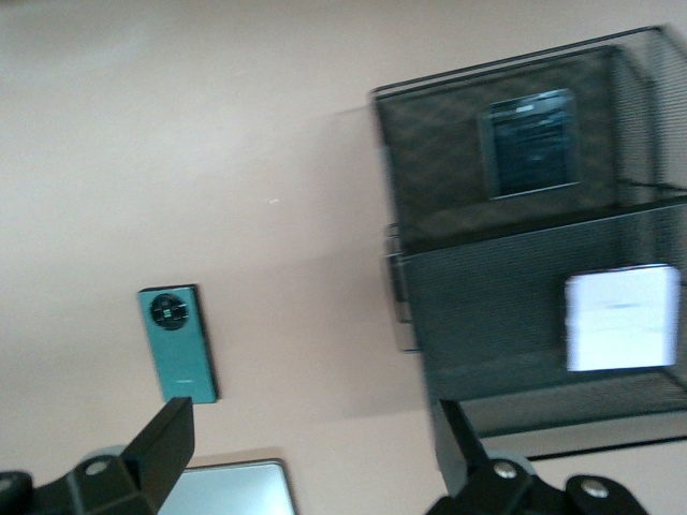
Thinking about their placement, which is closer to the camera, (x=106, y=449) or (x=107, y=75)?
(x=107, y=75)

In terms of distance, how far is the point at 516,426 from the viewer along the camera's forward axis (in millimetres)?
385

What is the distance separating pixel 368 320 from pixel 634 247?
0.957 ft

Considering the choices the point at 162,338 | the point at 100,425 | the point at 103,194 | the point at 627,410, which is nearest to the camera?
the point at 627,410

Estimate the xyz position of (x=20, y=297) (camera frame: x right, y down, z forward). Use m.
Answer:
(-0.410, 0.049, 0.518)

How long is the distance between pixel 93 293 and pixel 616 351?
22.09 inches

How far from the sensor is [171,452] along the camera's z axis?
13.0cm

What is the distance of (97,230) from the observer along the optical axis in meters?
0.49

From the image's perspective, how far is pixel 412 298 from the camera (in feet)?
1.15

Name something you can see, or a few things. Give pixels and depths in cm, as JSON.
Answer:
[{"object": "pale lilac phone", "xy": [623, 318], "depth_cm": 32.7}]

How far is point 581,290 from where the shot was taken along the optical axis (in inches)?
12.85

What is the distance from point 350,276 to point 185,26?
31.9 centimetres

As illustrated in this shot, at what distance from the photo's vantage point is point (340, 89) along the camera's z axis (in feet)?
1.42

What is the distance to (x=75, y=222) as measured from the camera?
1.605ft

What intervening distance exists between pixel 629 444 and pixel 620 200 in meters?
0.25

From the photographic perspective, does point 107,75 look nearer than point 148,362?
Yes

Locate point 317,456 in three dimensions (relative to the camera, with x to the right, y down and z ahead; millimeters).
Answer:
(-38, 262, 548)

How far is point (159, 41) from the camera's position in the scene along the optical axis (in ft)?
1.42
